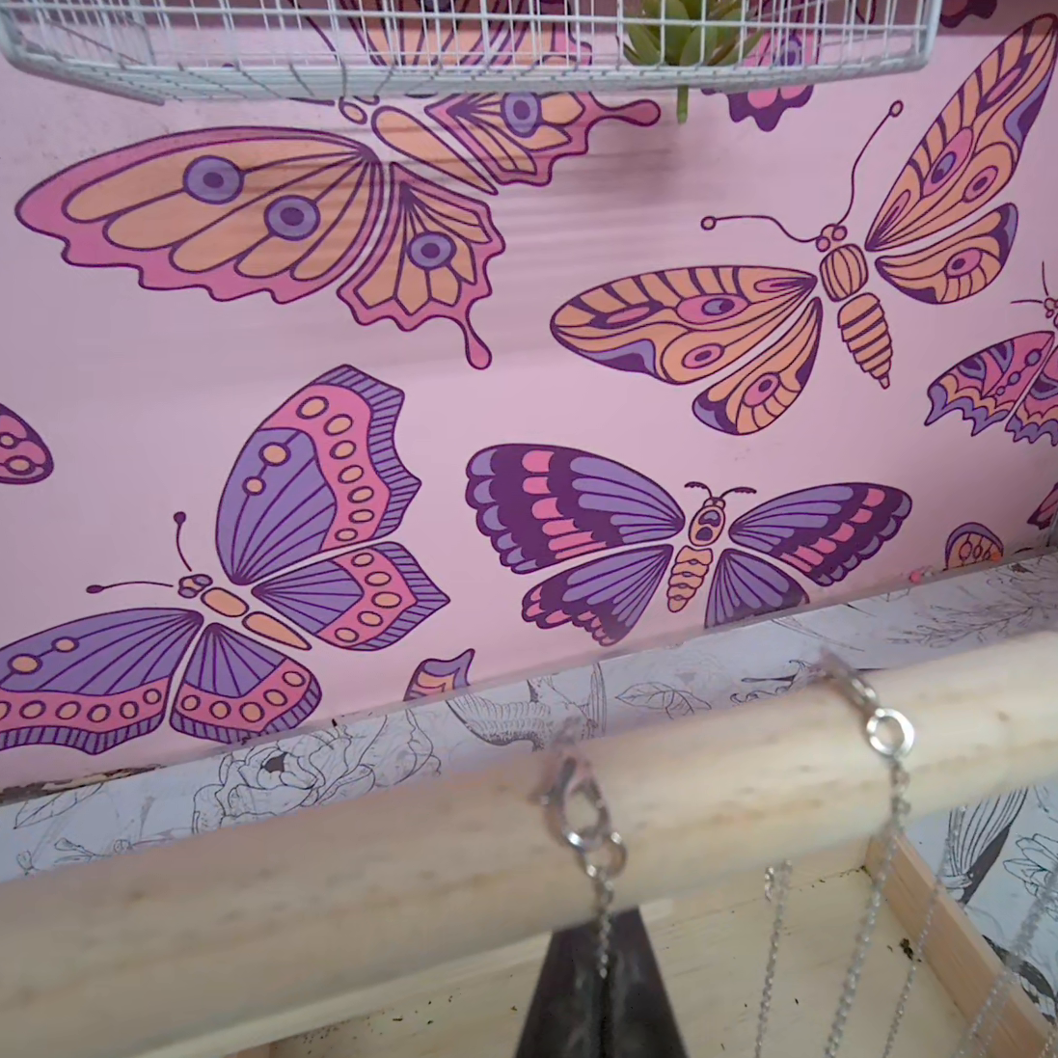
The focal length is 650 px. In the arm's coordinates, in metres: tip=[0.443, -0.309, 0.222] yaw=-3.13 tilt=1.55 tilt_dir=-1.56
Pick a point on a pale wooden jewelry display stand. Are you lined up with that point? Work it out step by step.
Pale wooden jewelry display stand: at (225, 942)
Where the gripper would land, going straight down: (604, 933)
Error right in the picture ~ -0.033 m
Error up in the picture ~ -0.025 m
Picture right, in the arm's axes = (cos(yaw), sin(yaw)) = (cos(-3.13), sin(-3.13)) = (-1.000, -0.012)
Picture up, in the arm's axes = (-sin(yaw), cos(yaw)) = (0.012, -1.000)
Move = error right * picture right + error up * picture up = -0.033 * (-1.000, -0.012) + (-0.025) * (0.012, -1.000) = (0.033, 0.025) m
New position = tip + move = (0.443, -0.309) + (0.033, 0.025) = (0.476, -0.284) m
Distance to move = sqrt(0.033**2 + 0.025**2) = 0.041 m
Lined up (within 0.02 m)? 0.041 >= 0.02, so no
